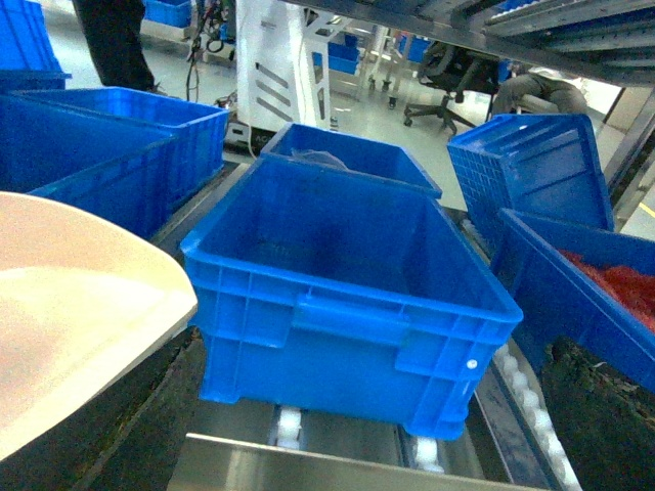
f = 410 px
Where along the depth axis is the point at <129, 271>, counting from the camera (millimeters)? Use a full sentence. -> From where the picture was taken, the point at <129, 271> is about 281 mm away.
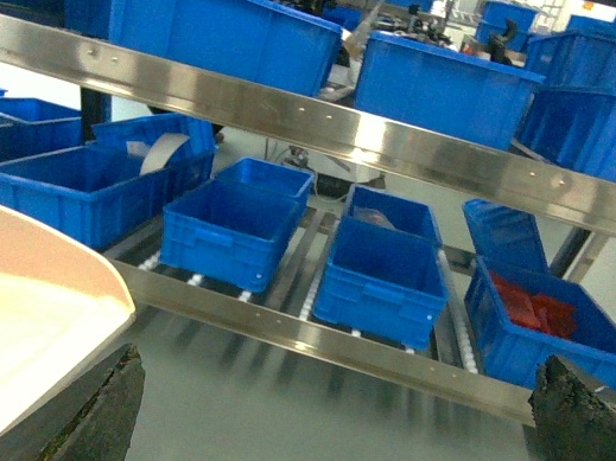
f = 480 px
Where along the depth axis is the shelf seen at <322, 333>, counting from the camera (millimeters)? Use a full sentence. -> From where the picture was taken, the shelf seen at <322, 333> is about 1205 mm away.
